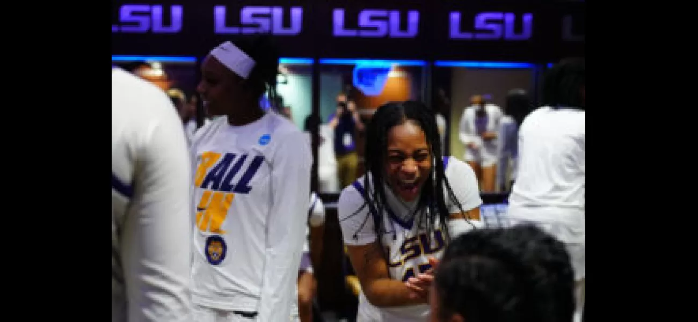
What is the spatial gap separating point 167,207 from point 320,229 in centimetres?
361

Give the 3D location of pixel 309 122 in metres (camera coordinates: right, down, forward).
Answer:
(-0.44, -0.44, 8.97)

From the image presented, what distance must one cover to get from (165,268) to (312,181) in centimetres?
634

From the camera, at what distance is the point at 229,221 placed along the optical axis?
2.89 m

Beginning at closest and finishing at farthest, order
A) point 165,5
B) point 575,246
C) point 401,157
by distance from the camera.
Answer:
point 401,157
point 575,246
point 165,5

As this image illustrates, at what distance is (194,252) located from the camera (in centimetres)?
300

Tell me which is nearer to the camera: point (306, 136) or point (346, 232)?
point (346, 232)

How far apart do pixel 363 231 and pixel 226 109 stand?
862 millimetres

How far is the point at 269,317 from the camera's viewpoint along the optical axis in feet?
8.89

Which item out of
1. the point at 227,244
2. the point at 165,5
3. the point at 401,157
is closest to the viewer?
the point at 401,157

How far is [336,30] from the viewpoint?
8.65 m

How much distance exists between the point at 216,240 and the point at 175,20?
19.6 feet

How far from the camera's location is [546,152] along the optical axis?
3.84 meters

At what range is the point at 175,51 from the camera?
8.52 meters

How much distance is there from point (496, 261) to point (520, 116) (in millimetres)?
8196

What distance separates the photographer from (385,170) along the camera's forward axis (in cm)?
254

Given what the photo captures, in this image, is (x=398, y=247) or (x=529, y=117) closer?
(x=398, y=247)

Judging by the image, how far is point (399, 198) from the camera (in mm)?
2566

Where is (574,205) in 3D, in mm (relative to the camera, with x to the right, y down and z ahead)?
(1079, 215, 3834)

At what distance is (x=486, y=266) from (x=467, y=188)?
1183mm

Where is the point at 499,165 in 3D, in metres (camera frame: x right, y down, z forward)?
(1.81, 0.05, 9.61)

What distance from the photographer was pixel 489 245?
148cm

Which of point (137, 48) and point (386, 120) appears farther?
point (137, 48)
